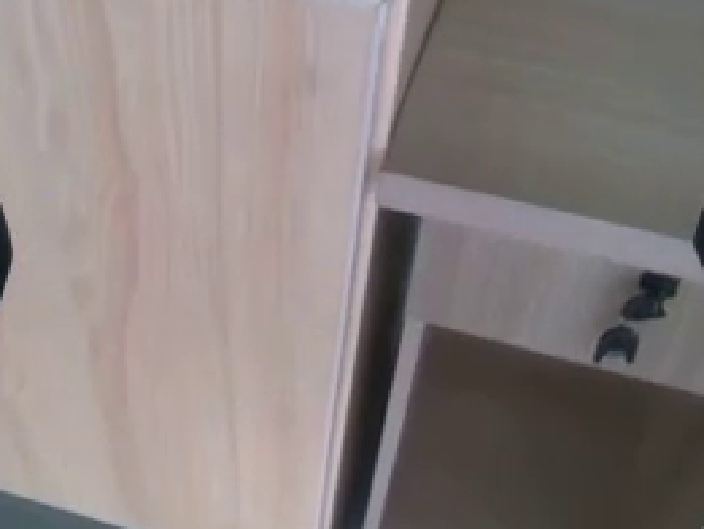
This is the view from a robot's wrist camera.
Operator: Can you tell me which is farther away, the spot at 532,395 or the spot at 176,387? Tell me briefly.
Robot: It's the spot at 532,395.
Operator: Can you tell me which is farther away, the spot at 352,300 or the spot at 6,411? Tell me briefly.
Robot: It's the spot at 6,411.
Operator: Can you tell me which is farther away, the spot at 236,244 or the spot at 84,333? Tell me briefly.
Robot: It's the spot at 84,333.
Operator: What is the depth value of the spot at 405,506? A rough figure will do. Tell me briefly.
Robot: Looks like 96 cm.
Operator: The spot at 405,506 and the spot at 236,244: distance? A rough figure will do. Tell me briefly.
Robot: Roughly 49 cm.
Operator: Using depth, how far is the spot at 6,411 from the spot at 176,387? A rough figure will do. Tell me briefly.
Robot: ~22 cm
